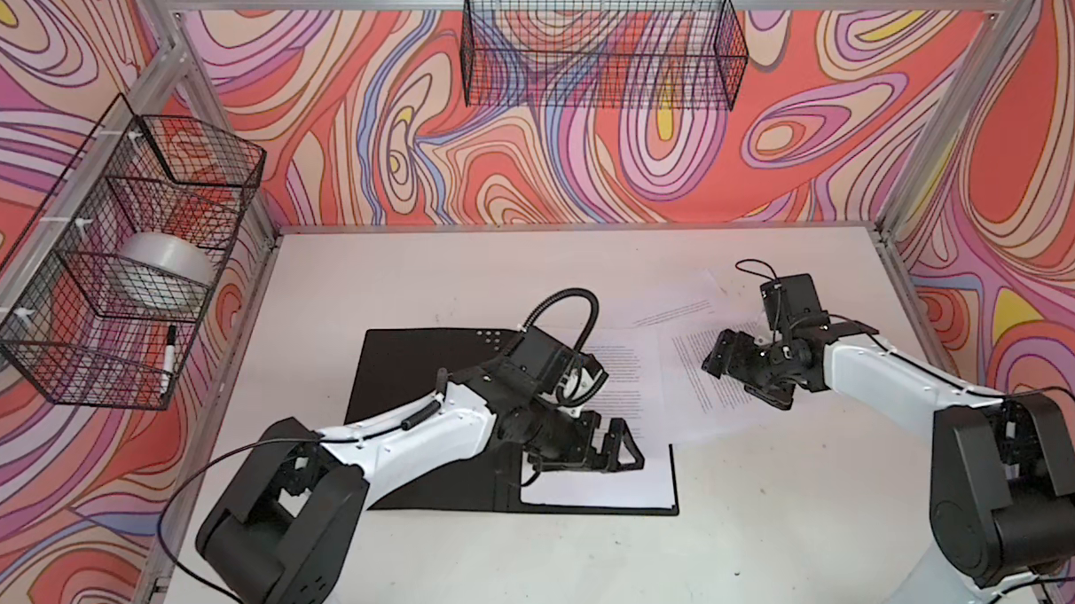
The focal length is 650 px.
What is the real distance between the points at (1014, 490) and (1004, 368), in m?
0.565
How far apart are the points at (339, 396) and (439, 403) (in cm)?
47.9
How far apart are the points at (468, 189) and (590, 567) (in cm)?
68.9
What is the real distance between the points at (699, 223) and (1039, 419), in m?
0.823
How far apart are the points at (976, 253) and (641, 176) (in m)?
0.557
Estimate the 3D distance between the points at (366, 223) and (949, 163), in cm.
105.7
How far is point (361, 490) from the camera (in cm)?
46.2
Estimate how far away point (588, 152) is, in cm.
116.2
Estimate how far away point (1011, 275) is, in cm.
94.9
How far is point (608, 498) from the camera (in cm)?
89.1
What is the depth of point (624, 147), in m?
1.154
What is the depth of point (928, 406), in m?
0.546
